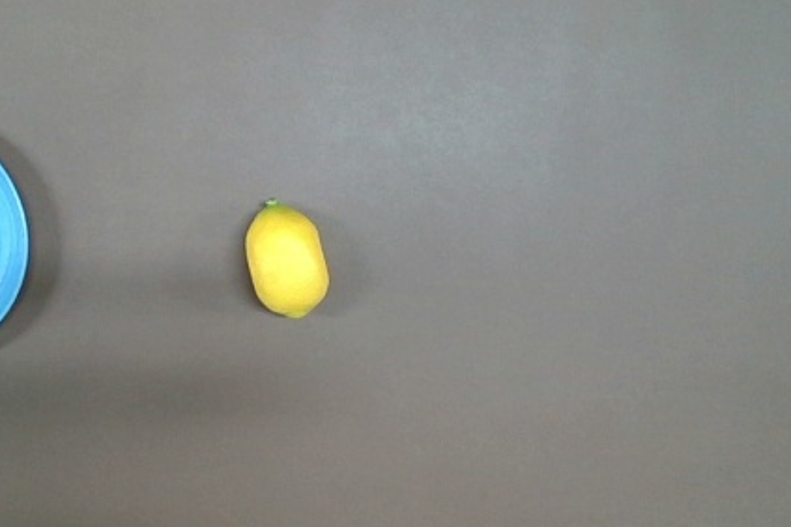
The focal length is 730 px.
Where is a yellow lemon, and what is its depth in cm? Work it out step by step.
Position in the image: (288, 271)
Edge pixels: (271, 200), (300, 316)
Size in the image = √((300 - 271)² + (316 - 200)²) = 120 px
Physical size ≈ 9.4 cm
Distance from the camera = focal length × physical size / size in the image = 730 × 9.4 / 120 = 57.2 cm
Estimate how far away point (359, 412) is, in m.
0.619
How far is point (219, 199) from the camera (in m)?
0.587
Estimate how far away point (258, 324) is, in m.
0.604
